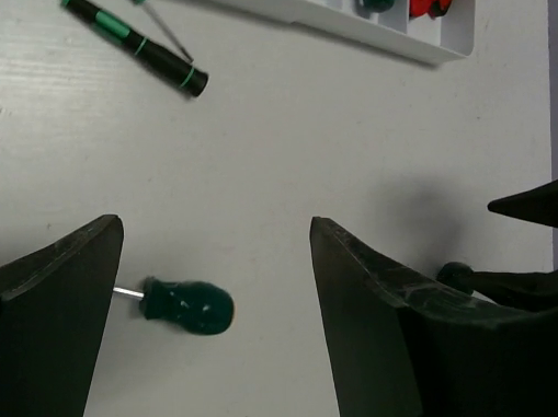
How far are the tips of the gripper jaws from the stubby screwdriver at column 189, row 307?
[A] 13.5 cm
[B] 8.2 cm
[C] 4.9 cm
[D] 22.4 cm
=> A
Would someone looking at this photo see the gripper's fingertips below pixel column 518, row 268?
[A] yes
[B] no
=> B
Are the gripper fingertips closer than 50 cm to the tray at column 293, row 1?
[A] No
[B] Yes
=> B
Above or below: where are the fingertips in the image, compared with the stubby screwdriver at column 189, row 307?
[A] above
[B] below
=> A
